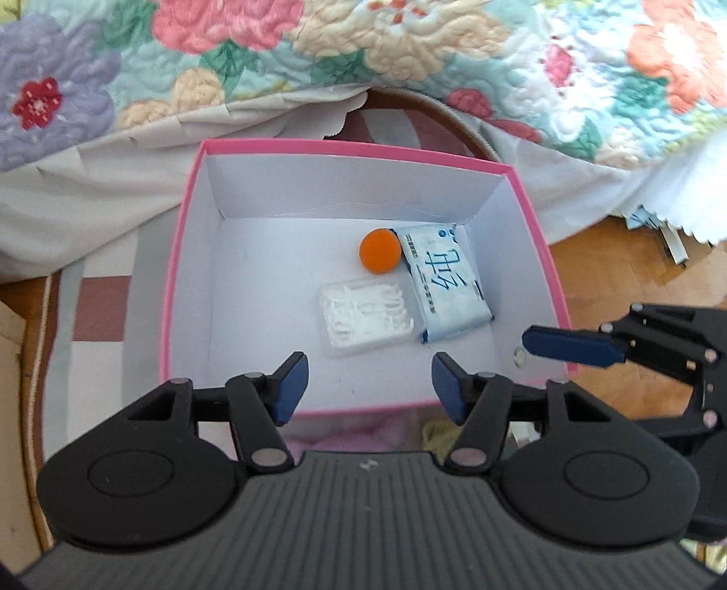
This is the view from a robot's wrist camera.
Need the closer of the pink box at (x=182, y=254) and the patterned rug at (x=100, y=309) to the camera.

the pink box

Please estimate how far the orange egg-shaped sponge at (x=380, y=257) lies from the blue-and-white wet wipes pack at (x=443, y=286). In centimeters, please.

~6.8 cm

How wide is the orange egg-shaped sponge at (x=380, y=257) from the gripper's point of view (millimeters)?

~41 mm

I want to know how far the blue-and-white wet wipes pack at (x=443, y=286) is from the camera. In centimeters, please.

~32.1 cm

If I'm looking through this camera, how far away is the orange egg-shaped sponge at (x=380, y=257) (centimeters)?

~31.2 cm

